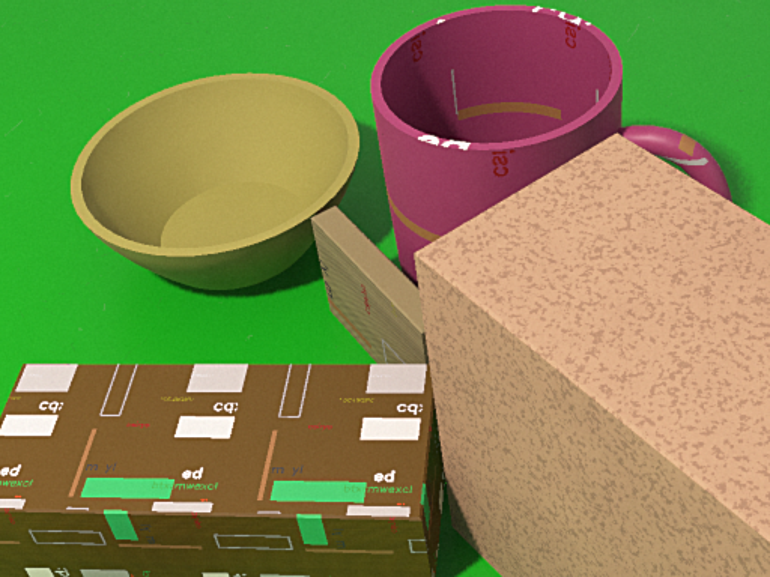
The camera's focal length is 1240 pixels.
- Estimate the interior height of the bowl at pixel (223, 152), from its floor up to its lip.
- 41 mm.
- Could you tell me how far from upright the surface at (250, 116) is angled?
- 29 degrees.
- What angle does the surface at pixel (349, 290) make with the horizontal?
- 90 degrees.
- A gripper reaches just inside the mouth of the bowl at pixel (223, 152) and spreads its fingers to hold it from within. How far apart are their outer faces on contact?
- 114 mm.
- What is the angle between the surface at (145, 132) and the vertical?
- 26 degrees.
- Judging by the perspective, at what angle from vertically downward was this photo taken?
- 47 degrees.
